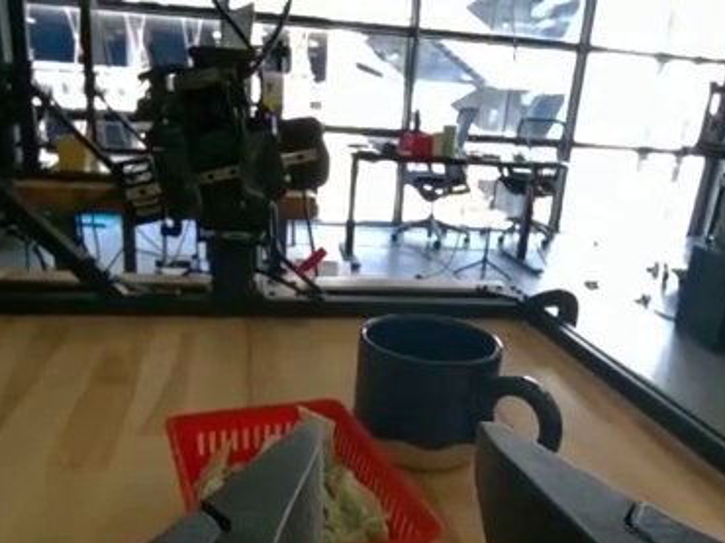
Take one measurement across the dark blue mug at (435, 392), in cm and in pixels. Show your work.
Actual span ≈ 13.5 cm
Opposite edges: (355, 392), (547, 392)
Span in the image = 547 − 355 = 192 px
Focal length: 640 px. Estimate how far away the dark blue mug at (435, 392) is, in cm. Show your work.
Distance = focal length × actual span ÷ span in the image = 640 × 13.5 ÷ 192 = 45.0 cm
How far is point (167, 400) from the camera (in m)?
0.531
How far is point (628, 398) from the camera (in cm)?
59.1
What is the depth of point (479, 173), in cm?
436.1
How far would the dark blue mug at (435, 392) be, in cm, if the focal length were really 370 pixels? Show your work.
Distance = focal length × actual span ÷ span in the image = 370 × 13.5 ÷ 192 = 26.0 cm
